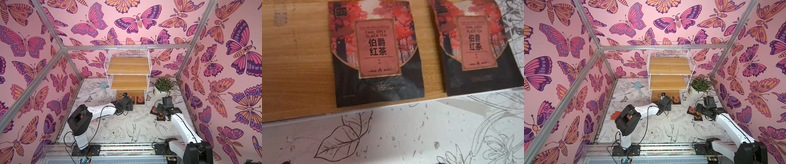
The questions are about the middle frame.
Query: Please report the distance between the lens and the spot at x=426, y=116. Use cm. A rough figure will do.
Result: ~16 centimeters
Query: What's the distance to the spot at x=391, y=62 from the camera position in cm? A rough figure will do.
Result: ~14 centimeters
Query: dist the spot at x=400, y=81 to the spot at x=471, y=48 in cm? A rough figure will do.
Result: ~7 centimeters
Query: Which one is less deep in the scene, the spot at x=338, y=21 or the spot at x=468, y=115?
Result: the spot at x=338, y=21
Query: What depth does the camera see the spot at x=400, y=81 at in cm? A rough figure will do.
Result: ~14 centimeters
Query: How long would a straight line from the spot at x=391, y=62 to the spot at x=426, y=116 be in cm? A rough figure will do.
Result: ~6 centimeters
